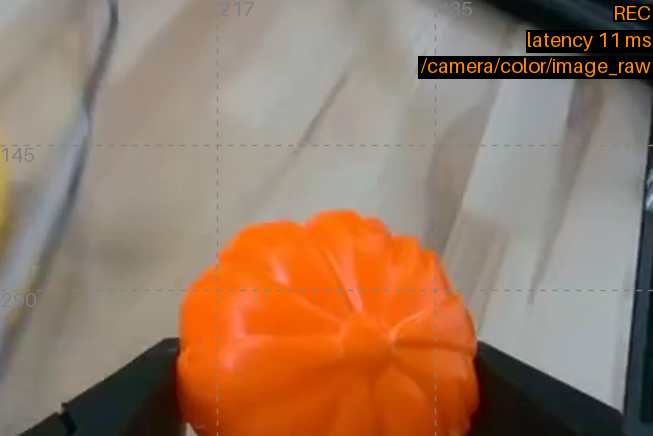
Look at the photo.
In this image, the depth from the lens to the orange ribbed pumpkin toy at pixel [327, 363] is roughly 3.2 inches.
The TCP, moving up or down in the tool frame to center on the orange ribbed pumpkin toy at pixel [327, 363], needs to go 0.6 inches up.
